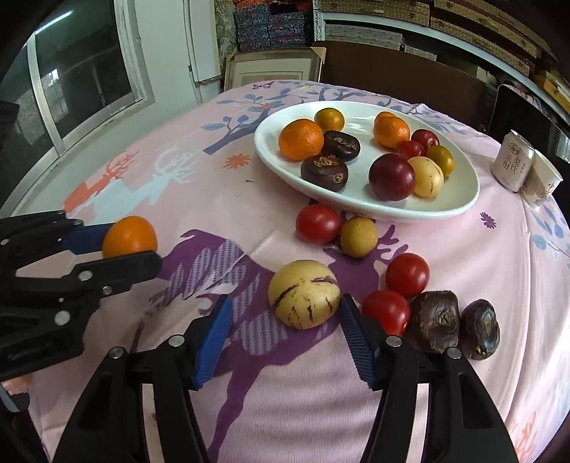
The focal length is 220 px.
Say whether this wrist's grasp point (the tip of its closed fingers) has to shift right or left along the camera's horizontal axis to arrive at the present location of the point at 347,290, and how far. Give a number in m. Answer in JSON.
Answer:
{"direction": "right", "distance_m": 0.039}

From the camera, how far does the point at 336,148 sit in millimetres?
202

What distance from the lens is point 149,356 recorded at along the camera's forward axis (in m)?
0.067

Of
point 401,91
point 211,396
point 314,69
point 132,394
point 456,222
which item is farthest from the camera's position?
point 314,69

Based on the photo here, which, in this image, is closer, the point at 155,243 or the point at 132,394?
the point at 132,394

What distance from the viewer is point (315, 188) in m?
0.146

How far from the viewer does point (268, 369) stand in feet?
0.367

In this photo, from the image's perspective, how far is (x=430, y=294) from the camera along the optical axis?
0.364ft

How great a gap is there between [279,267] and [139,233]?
95 millimetres

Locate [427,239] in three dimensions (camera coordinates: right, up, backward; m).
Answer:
(0.120, 0.003, -0.159)

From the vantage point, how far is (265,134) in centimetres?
22.2

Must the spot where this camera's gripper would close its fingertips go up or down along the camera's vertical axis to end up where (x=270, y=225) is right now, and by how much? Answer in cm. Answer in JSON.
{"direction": "up", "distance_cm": 5.0}

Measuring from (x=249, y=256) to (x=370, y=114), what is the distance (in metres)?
0.283

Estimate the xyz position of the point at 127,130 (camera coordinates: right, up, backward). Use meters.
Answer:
(-0.850, 0.598, -0.829)

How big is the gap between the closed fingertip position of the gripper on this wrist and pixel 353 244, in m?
0.057

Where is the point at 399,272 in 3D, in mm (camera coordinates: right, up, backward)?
(69, -18, -121)

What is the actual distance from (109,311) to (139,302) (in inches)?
1.37

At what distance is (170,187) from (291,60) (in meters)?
1.119

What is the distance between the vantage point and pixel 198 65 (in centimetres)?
94.0

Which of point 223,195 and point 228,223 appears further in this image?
point 223,195

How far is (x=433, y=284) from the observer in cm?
13.5

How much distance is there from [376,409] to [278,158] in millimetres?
227

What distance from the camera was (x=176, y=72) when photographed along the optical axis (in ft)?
2.826

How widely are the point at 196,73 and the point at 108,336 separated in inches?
57.49

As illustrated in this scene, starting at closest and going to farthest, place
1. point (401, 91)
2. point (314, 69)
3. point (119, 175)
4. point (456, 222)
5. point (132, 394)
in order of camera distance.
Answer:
point (132, 394) < point (456, 222) < point (119, 175) < point (401, 91) < point (314, 69)

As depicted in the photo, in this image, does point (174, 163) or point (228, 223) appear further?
point (174, 163)

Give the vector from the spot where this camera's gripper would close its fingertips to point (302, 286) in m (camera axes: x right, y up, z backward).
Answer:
(0.007, 0.015, 0.020)
